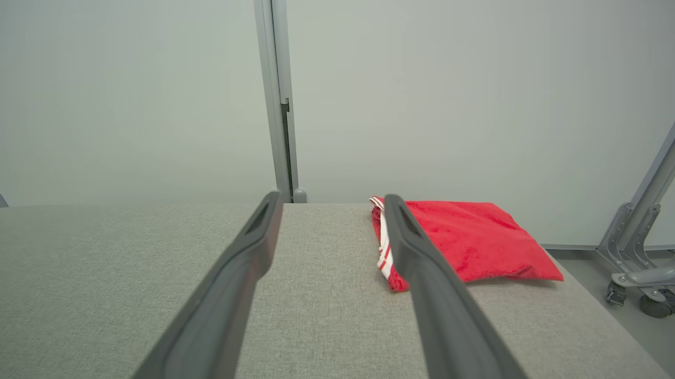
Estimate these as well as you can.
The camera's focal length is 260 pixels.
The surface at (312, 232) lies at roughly 37.8 cm from the camera.
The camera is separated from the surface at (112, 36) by 58.3 cm.
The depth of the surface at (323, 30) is 57.1 cm.
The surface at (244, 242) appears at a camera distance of 8.0 cm.
